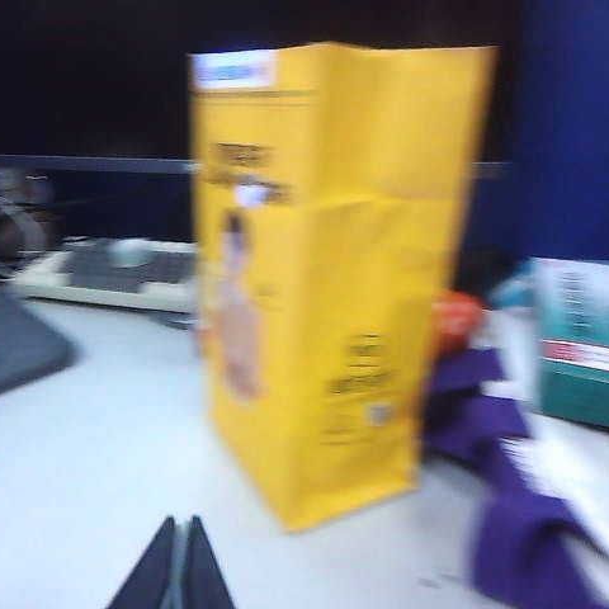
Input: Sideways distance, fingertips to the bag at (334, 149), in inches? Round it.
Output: 2 in to the right
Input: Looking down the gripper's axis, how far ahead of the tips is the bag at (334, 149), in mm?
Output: 223 mm
